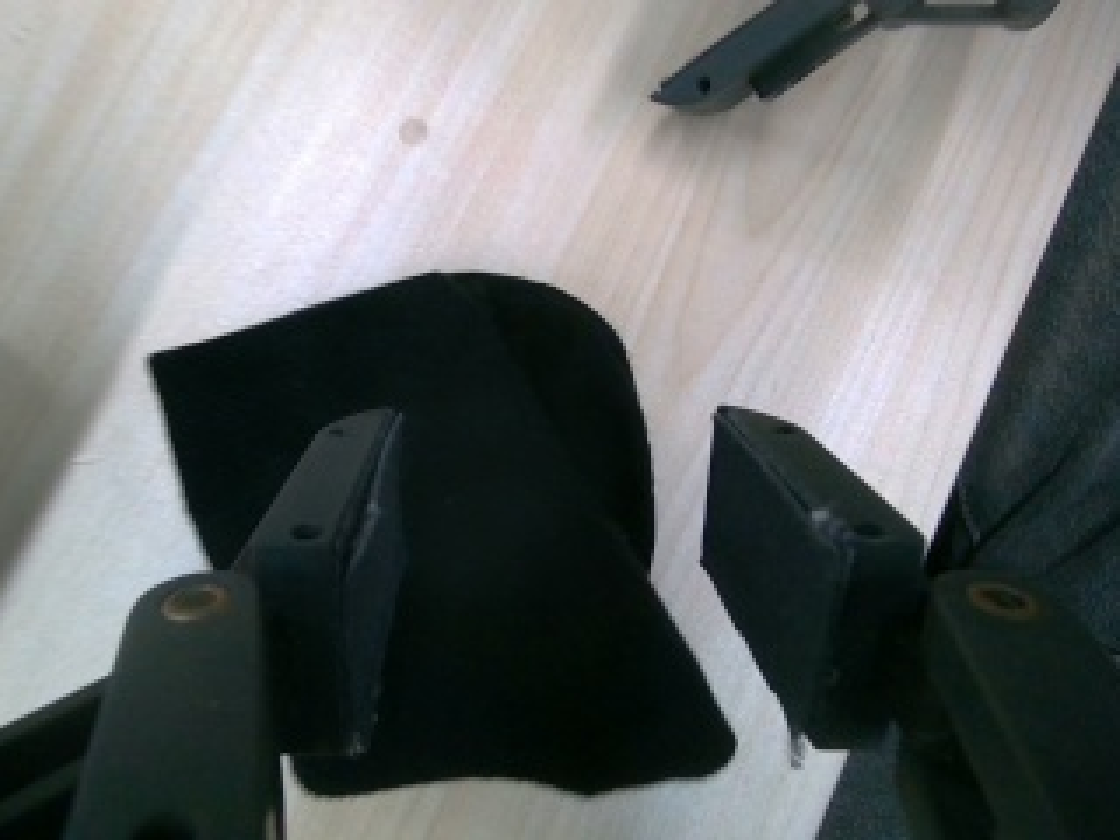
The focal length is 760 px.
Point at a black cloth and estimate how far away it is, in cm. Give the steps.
Position in the image: (547, 691)
Edges: (368, 292), (503, 774)
Size in pixels = sqrt((503 - 368)^2 + (774 - 292)^2) = 501 px
True size: about 10.4 cm
Distance = focal length * true size / size in pixels = 760 * 10.4 / 501 = 15.8 cm
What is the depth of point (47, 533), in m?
0.15
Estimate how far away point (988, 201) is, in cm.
18.9
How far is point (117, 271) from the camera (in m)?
0.16
